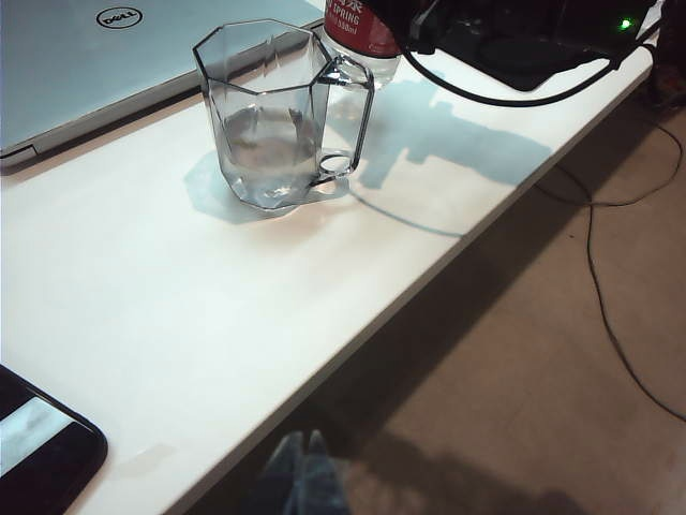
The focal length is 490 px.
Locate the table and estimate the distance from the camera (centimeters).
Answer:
(214, 322), 29.5 centimeters

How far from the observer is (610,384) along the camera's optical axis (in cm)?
116.3

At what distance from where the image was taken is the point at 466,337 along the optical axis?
47.29 inches

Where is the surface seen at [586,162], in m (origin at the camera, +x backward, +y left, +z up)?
(-1.670, -0.801, 0.328)

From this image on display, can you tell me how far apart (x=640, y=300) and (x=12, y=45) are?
143.6 centimetres

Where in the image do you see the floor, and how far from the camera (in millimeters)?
[557, 364], 1182 millimeters

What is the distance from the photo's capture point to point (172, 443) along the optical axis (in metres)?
0.25

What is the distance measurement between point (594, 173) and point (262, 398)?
5.435 feet

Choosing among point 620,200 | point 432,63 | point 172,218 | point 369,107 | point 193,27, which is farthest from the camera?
point 620,200

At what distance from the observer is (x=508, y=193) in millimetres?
386

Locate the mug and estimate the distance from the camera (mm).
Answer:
[281,112], 285 mm

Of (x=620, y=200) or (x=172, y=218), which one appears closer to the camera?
(x=172, y=218)

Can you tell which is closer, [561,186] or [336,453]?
[336,453]

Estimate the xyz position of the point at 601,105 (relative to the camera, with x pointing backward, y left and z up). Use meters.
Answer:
(-0.474, -0.241, 0.148)

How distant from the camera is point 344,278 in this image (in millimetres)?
323

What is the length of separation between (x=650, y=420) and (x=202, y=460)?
1.18m

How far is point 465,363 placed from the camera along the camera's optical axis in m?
1.16

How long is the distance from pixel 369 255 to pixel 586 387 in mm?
1024

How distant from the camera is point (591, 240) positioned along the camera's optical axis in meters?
1.45

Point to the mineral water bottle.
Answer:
(361,32)

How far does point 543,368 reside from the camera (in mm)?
1170
